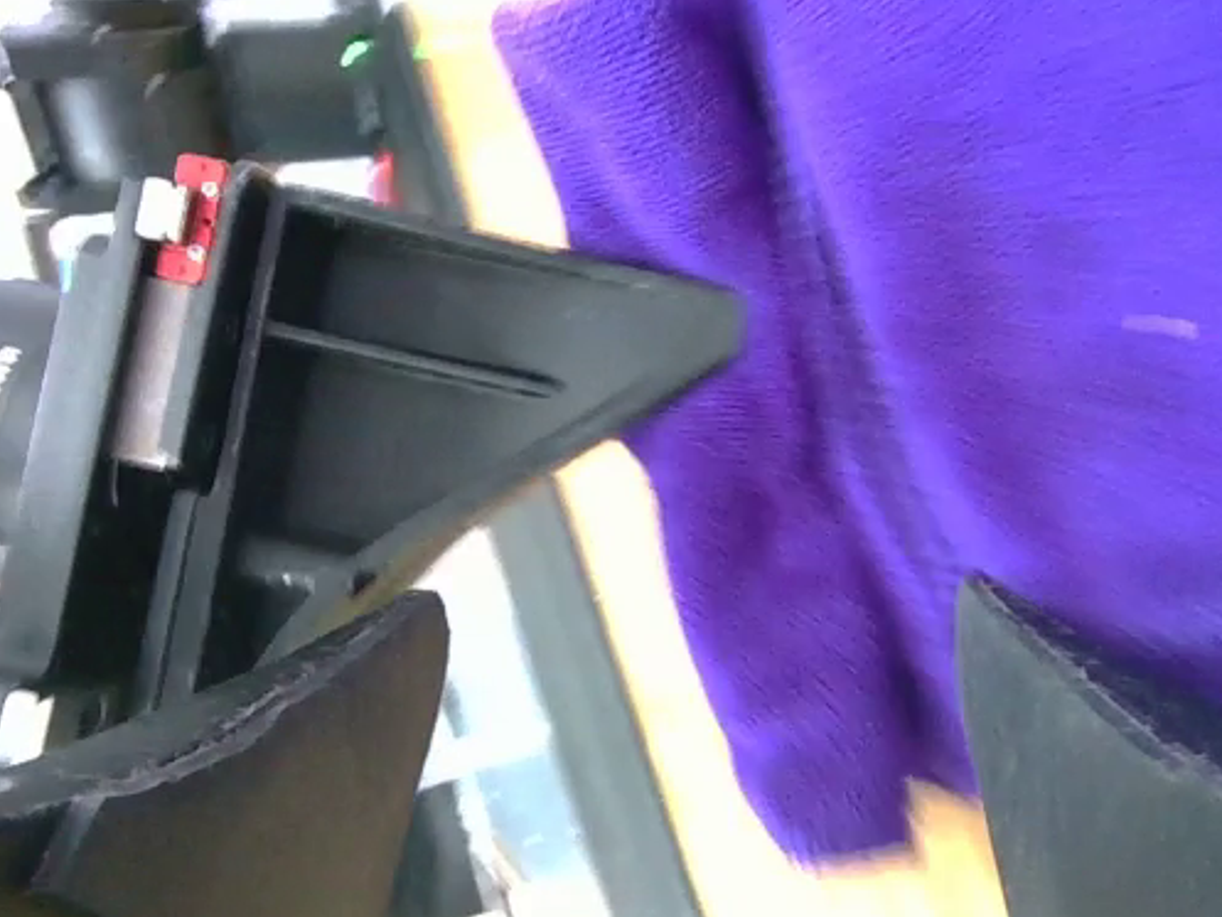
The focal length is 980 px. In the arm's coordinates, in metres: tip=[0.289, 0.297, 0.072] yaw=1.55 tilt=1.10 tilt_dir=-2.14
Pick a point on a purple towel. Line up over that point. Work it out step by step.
Purple towel: at (1102, 200)
Going straight down, the gripper lands at: (871, 557)
Gap right in the picture ≈ 0.038 m
Gap up in the picture ≈ 0.062 m
Picture right, in the arm's axes = (cos(yaw), sin(yaw)) = (cos(1.55), sin(1.55)) = (0.021, 1.000)
Picture up, in the arm's axes = (-sin(yaw), cos(yaw)) = (-1.000, 0.021)
Move = gap right · picture right + gap up · picture up = 0.038 · (0.021, 1.000) + 0.062 · (-1.000, 0.021) = (-0.061, 0.039) m
New position = tip + move = (0.289, 0.297) + (-0.061, 0.039) = (0.228, 0.336) m
Distance to move = √((-0.061)² + 0.039²) = 0.072 m
Lined up to begin with (within 0.02 m)? 0.072 ≥ 0.02, so no
